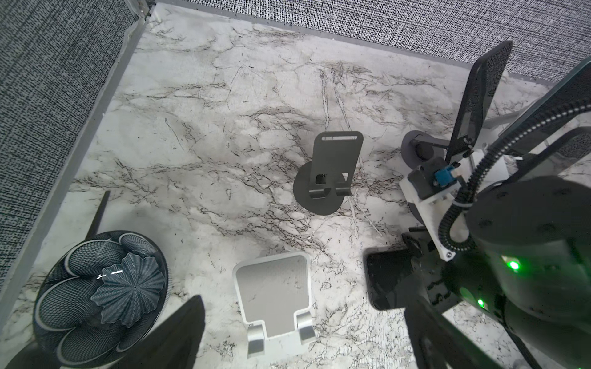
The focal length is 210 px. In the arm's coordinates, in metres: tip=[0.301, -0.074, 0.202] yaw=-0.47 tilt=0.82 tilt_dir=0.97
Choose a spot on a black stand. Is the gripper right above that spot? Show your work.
Black stand: pixel (325, 176)
Where the gripper would land: (286, 289)
Error right in the image ≈ 0.049 m
Error up in the image ≈ 0.120 m
Image right, in the arm's axes = (cos(yaw), sin(yaw)) = (cos(-0.47), sin(-0.47)) = (0.892, -0.453)
Image up, in the arm's axes = (-sin(yaw), cos(yaw)) = (0.453, 0.892)
Move = error right · image right + error up · image up = 0.049 · (0.892, -0.453) + 0.120 · (0.453, 0.892) = (0.098, 0.085) m
Goal = tip + move = (0.301, -0.074) + (0.098, 0.085) = (0.399, 0.011) m
Length of the move = √(0.098² + 0.085²) = 0.130 m
Lined up (within 0.02 m)? 0.130 ≥ 0.02, so no
